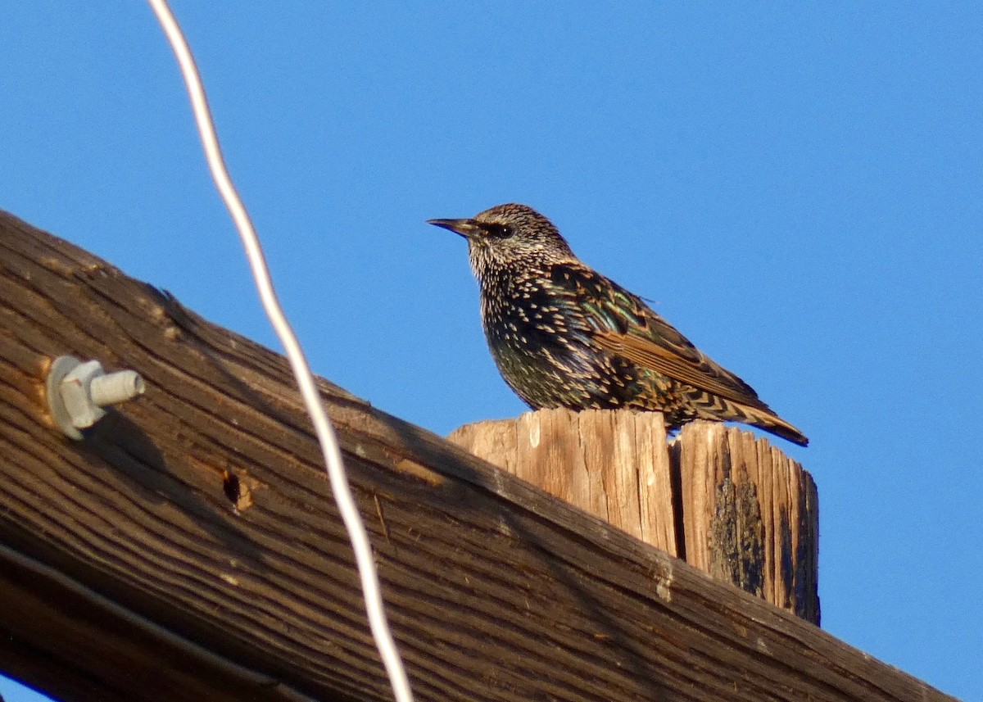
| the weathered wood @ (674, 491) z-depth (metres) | 1.036 |
